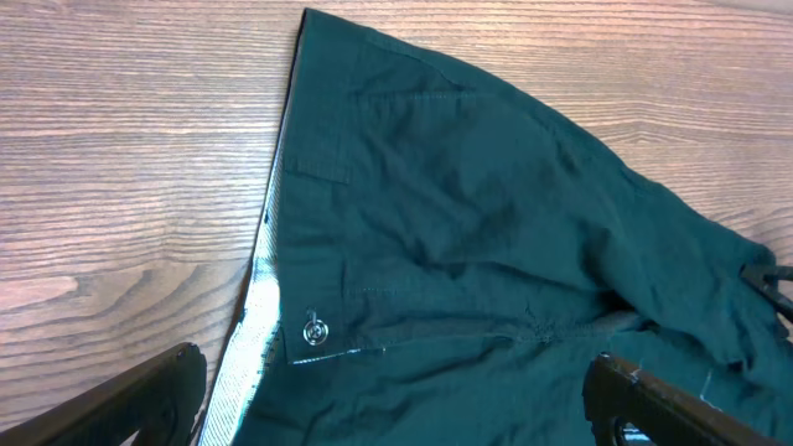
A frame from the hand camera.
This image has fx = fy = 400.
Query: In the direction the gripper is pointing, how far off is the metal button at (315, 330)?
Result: That'd be 4.8 in.
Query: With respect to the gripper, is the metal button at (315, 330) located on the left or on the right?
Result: Left, as far as I can tell.
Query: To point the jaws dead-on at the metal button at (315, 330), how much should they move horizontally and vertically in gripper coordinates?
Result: Shift 2.0 in to the left and 3.8 in down.
